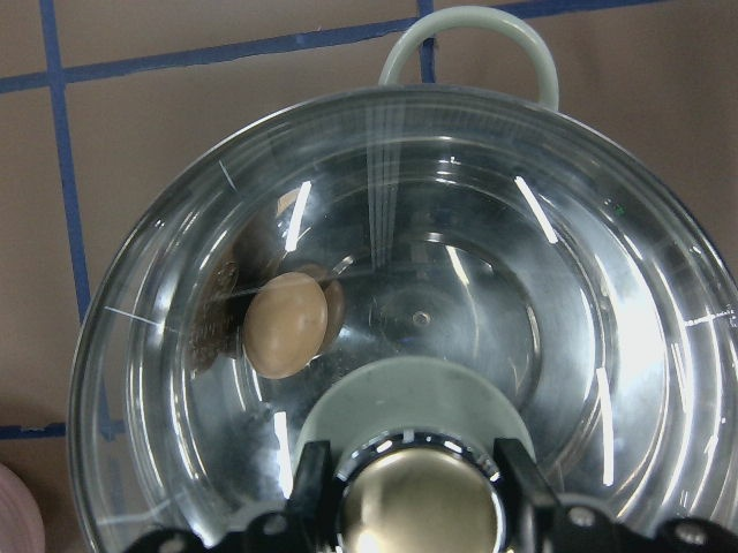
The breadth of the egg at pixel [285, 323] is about 4 cm.
